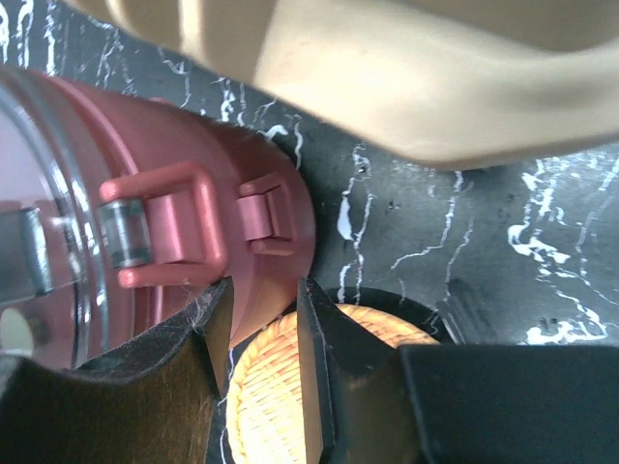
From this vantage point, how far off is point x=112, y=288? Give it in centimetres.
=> Seen from the camera, point x=112, y=288 lies at a depth of 11.3 centimetres.
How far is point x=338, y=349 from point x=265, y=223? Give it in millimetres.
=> Measured point to point, point x=338, y=349 and point x=265, y=223 are 86 millimetres apart.
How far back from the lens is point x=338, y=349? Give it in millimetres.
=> The camera is separated from point x=338, y=349 by 81 millimetres.
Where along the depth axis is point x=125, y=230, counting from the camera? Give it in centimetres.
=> Point x=125, y=230 sits 11.0 centimetres from the camera.
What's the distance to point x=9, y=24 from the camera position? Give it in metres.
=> Looking through the camera, point x=9, y=24 is about 0.387 metres away.
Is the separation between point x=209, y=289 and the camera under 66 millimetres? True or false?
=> False
